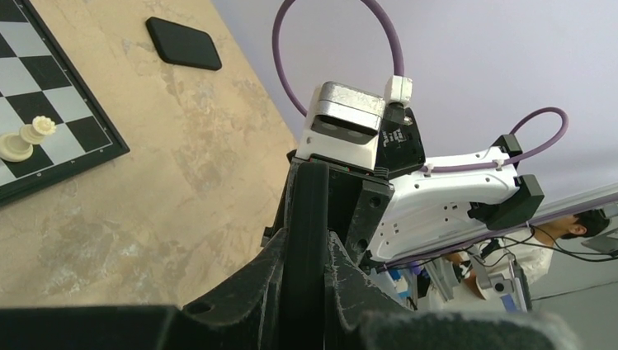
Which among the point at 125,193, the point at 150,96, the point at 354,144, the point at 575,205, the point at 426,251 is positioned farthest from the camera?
the point at 426,251

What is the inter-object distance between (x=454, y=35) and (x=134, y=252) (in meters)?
0.704

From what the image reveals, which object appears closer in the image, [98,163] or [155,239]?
[98,163]

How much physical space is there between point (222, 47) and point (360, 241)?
2.004 feet

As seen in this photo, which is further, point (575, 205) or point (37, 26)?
point (575, 205)

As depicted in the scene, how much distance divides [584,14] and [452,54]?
253 mm

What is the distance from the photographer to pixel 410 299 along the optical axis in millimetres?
1196

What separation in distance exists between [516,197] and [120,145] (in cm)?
50.0

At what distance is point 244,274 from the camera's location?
0.312 ft

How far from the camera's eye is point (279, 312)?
9.5 cm

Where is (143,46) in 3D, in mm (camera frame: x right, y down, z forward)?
(-248, -192, 542)

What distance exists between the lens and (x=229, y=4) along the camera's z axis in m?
0.794

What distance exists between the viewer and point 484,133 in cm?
79.9

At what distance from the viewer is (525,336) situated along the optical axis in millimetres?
31

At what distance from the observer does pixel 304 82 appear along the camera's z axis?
83.7 cm

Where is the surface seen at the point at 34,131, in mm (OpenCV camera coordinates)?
(-223, -35, 298)

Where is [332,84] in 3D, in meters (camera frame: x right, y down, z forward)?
(0.015, -0.055, 0.215)

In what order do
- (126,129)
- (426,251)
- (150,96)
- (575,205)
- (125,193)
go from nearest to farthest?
(125,193)
(126,129)
(150,96)
(575,205)
(426,251)

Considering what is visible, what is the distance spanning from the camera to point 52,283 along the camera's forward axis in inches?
12.79

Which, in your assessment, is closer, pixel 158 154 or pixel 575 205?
pixel 158 154

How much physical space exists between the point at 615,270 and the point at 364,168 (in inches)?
134.68

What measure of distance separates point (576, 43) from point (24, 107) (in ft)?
2.961

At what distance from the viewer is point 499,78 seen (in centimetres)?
74.4
